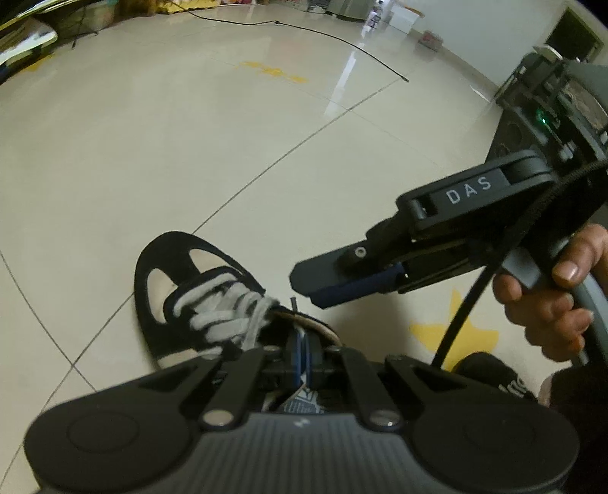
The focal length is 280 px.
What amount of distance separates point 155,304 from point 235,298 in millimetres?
63

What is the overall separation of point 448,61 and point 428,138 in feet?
7.584

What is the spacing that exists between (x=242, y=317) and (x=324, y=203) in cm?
22.2

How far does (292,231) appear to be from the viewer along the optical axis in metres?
0.320

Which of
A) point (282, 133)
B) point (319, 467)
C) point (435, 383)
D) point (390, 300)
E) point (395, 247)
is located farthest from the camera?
point (282, 133)

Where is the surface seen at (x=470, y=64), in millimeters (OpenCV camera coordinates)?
(1758, -2094, 1971)

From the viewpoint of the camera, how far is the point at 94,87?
1.189 feet

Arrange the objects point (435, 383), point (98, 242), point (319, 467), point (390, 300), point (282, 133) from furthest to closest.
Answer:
point (282, 133)
point (390, 300)
point (98, 242)
point (435, 383)
point (319, 467)

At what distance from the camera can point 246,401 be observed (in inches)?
2.66

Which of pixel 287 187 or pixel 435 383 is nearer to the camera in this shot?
pixel 435 383

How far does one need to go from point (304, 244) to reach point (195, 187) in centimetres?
14.5

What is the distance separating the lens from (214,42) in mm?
578

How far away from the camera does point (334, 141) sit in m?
0.443

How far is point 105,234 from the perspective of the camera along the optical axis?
0.248 metres

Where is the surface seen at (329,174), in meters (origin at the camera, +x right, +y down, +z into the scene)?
(0.041, -0.133, 0.391)

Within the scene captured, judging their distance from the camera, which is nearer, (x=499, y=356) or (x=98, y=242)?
(x=98, y=242)

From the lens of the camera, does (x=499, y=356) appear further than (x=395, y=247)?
Yes

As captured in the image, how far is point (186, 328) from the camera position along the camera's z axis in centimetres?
18.1

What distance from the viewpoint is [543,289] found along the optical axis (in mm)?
129

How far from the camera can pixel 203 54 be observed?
0.517m

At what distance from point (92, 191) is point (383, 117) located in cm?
58.9

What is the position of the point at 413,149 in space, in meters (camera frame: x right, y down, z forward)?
(0.234, -0.244, 0.523)

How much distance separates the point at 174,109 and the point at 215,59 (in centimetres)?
26.6
